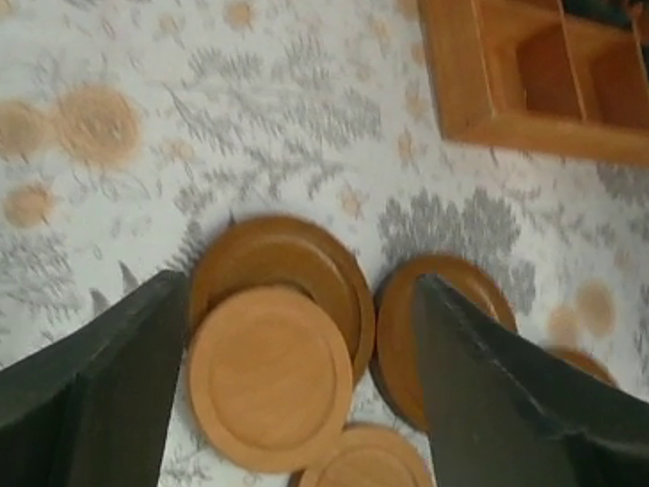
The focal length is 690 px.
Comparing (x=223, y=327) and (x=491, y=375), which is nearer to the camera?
(x=491, y=375)

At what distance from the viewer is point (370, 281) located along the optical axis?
0.411 m

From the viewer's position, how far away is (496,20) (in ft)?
1.591

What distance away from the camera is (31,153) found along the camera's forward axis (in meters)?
0.328

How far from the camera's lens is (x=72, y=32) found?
353 millimetres

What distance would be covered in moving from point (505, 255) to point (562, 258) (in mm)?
56

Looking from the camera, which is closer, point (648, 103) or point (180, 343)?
point (180, 343)

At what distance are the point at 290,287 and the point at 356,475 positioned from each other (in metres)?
0.104

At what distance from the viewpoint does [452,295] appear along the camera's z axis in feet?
0.416

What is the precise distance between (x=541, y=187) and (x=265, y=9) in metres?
0.239

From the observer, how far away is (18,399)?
0.080 meters

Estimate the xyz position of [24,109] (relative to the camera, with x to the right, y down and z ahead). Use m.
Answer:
(-0.147, -0.066, 0.331)

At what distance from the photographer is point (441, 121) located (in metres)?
0.471

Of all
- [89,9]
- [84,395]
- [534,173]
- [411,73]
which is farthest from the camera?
[534,173]

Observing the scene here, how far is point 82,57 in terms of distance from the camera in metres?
0.352

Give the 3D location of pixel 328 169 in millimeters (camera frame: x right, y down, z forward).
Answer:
(2, -45, 415)

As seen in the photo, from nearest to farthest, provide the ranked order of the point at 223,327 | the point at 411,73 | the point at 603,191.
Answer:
the point at 223,327 < the point at 411,73 < the point at 603,191

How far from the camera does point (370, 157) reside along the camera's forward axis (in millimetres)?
434

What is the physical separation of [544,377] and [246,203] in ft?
0.995

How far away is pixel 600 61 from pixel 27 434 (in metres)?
0.574

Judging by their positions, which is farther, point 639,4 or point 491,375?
point 639,4

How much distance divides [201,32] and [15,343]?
199 mm

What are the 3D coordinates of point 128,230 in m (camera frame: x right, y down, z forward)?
(-0.098, -0.007, 0.345)
